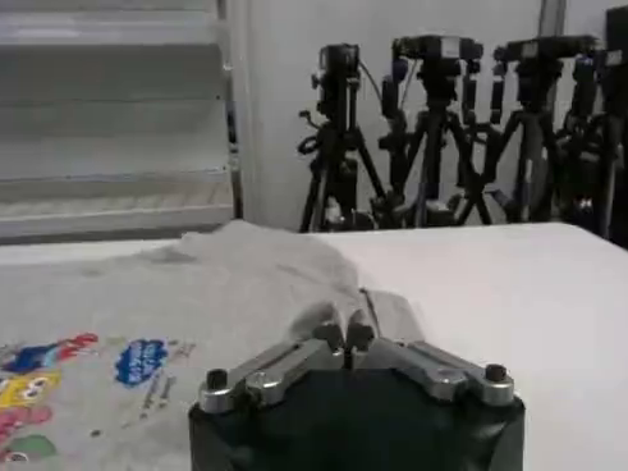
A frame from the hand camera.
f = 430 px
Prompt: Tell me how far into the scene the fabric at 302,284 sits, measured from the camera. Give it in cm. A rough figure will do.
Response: Roughly 42 centimetres from the viewpoint.

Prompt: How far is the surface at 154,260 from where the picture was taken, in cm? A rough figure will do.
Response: Its depth is about 50 centimetres.

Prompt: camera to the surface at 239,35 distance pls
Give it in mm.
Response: I'd estimate 1293 millimetres.

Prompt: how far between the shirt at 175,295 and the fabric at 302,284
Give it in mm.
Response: Estimated: 123 millimetres.

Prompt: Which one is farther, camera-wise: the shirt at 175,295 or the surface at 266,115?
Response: I'd go with the surface at 266,115.

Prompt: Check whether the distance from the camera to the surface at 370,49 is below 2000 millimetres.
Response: Yes.

